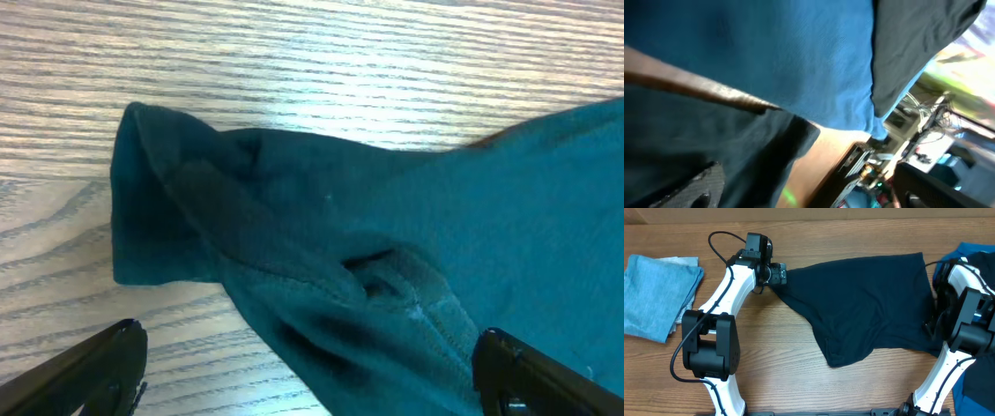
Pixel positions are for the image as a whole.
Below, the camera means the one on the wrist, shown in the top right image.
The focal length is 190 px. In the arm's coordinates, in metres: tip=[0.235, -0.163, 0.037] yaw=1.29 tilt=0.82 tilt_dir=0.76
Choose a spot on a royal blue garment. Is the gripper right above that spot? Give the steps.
Royal blue garment: at (769, 58)
Going straight down, the gripper lands at: (763, 125)
Offset right in the image ≈ 0.009 m
Offset up in the image ≈ 0.045 m
Image right, in the arm's axes = (cos(yaw), sin(yaw)) = (cos(1.29), sin(1.29)) = (0.277, 0.961)
Image up, in the arm's axes = (-sin(yaw), cos(yaw)) = (-0.961, 0.277)
Move = offset right × image right + offset up × image up = 0.009 × (0.277, 0.961) + 0.045 × (-0.961, 0.277) = (-0.041, 0.021) m
Target = tip + move = (0.235, -0.163) + (-0.041, 0.021) = (0.194, -0.142) m
Distance to move = √((-0.041)² + 0.021²) = 0.046 m
Lined up (within 0.02 m)? 0.046 ≥ 0.02, so no
